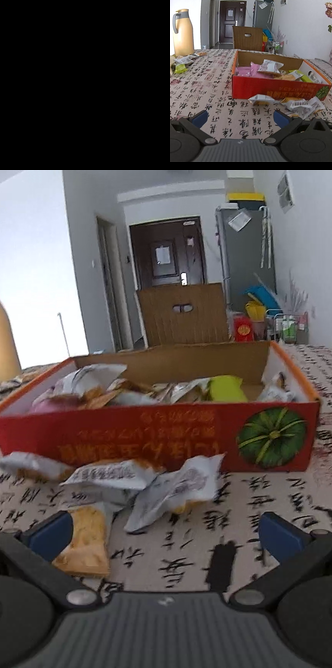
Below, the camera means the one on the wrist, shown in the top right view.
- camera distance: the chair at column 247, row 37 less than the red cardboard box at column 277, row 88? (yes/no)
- No.
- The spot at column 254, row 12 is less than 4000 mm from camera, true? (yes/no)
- Yes.
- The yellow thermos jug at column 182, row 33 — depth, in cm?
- 46.1 cm.
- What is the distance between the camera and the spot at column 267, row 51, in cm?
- 223.7 cm.
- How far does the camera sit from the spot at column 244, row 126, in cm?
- 19.7 cm.
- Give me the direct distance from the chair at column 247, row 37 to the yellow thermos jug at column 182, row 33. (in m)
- 0.832 m.
